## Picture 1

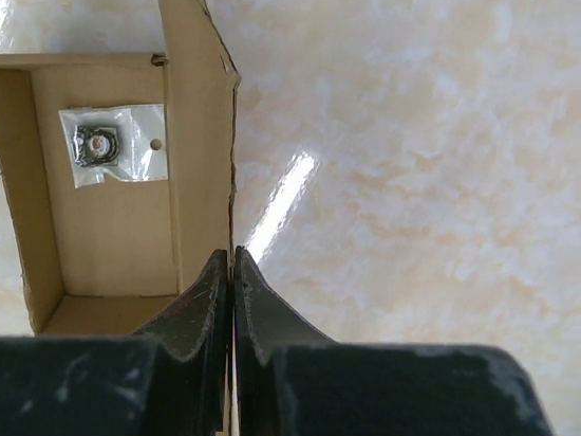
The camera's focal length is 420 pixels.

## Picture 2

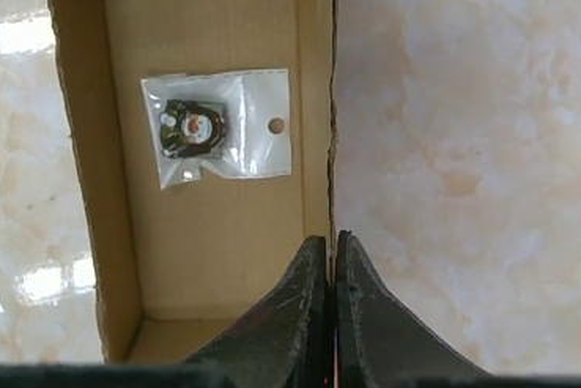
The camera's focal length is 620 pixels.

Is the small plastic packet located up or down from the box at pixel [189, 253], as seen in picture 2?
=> up
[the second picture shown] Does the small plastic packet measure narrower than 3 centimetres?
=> no
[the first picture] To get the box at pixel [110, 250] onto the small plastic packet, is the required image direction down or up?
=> up
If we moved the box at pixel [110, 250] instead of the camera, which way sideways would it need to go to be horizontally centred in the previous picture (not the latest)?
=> right
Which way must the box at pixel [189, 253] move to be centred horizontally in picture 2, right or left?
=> right
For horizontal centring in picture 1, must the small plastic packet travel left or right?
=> right
